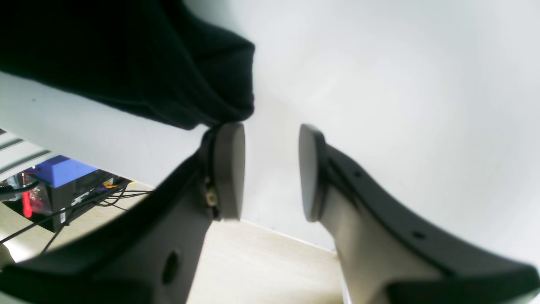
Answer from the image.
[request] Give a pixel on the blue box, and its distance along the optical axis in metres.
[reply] (x=59, y=168), 0.322 m
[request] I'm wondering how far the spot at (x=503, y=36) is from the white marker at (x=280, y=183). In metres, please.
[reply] I don't see any white marker in this image.
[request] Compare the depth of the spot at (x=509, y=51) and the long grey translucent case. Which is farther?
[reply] I can't see the long grey translucent case here.
